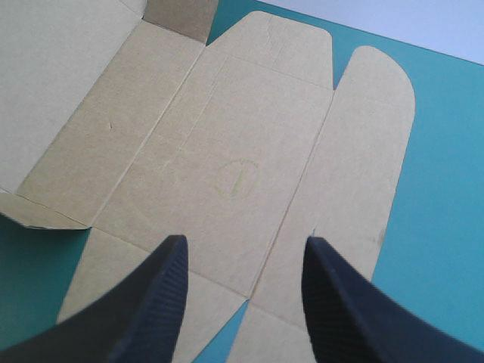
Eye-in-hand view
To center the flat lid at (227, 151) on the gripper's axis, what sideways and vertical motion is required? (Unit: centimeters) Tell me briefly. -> Move 1.9 cm left and 6.9 cm down.
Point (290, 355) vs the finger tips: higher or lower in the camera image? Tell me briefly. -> Point (290, 355) is lower in the camera image.
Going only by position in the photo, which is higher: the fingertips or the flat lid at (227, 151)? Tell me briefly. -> In the photo, the flat lid at (227, 151) appears higher than the fingertips.
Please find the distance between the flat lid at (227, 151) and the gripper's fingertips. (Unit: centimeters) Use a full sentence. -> Right now, the flat lid at (227, 151) is 32.3 cm from the gripper tips.
